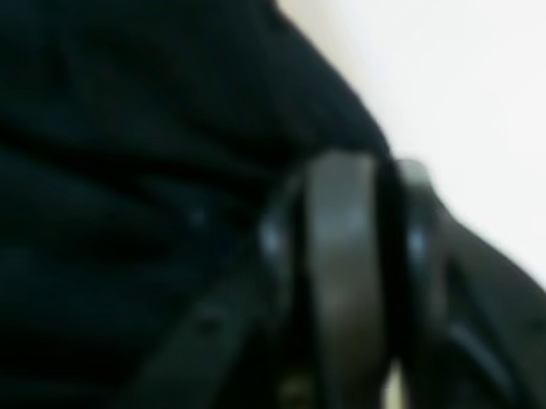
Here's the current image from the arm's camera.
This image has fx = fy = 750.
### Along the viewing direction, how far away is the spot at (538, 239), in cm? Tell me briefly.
It's about 15.1 cm away.

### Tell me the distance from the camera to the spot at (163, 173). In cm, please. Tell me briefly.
Roughly 14.1 cm from the viewpoint.

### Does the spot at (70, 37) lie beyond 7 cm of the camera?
yes

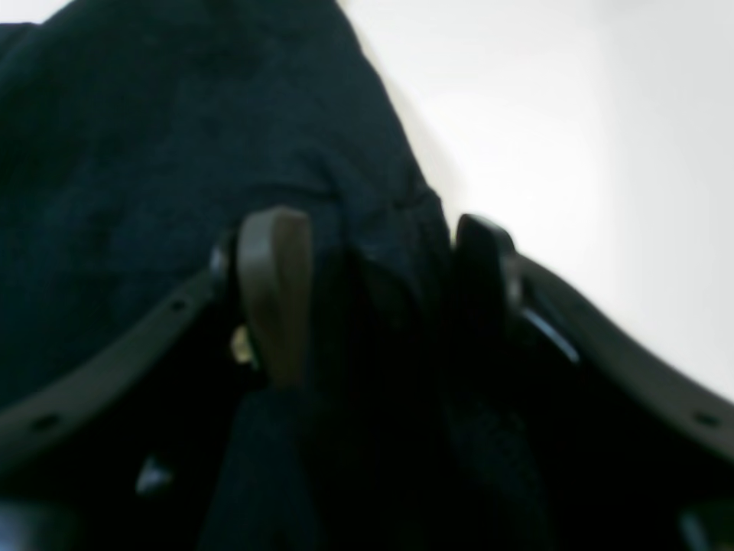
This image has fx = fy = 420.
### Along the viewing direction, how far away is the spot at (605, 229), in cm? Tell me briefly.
It's about 10.3 cm away.

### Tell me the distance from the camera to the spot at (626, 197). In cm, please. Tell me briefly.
Roughly 10.3 cm from the viewpoint.

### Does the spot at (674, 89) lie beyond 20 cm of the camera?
no

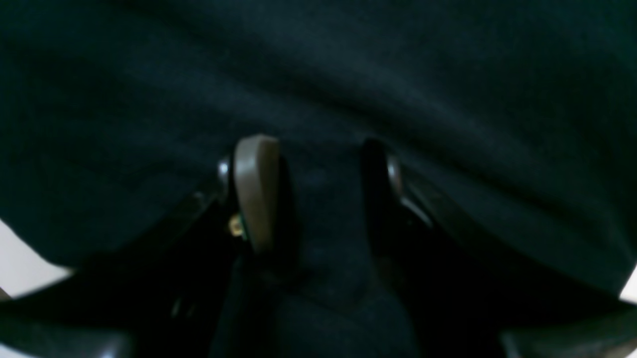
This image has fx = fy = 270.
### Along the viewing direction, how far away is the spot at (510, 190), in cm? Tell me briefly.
It's about 12.3 cm away.

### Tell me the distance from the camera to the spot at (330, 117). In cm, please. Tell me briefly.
Roughly 12.5 cm from the viewpoint.

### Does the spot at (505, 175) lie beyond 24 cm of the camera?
no

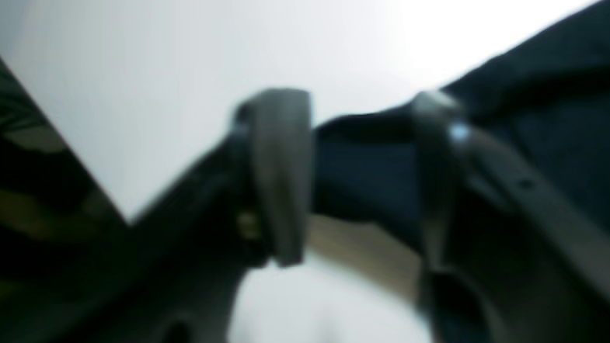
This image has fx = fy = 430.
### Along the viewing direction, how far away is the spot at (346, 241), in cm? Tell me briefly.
It's about 24.7 cm away.

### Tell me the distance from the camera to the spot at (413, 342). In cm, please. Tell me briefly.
Roughly 23.0 cm from the viewpoint.

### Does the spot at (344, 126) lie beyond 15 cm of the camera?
yes

